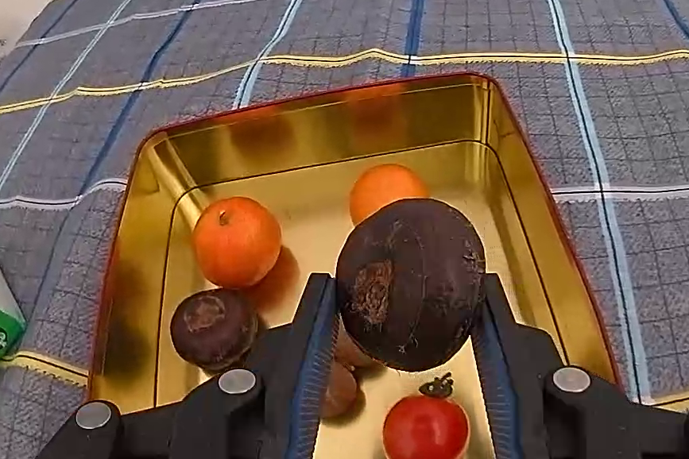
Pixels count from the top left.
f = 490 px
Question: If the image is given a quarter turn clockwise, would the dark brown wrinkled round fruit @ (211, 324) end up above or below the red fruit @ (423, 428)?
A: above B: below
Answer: A

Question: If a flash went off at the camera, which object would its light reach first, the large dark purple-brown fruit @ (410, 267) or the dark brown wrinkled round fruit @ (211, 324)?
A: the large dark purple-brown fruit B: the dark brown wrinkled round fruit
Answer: A

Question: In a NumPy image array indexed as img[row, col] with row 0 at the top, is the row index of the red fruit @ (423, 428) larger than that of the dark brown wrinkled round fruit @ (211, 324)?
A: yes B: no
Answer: A

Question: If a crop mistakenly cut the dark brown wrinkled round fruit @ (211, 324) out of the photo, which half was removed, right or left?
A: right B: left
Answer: B

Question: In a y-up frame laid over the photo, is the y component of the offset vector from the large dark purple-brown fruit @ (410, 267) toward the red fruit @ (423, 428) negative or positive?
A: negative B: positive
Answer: A

